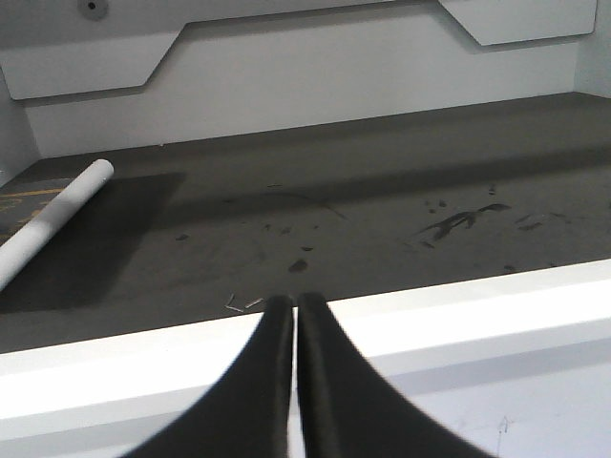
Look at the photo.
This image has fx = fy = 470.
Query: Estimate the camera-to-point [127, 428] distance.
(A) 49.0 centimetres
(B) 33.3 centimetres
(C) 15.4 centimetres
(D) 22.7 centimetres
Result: (B)
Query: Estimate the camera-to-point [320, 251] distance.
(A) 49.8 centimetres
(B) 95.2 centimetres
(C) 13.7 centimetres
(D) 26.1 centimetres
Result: (A)
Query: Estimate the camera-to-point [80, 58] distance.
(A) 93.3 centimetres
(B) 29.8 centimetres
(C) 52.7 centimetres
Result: (A)
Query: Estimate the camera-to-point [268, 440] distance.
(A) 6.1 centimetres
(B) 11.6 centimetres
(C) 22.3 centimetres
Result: (A)
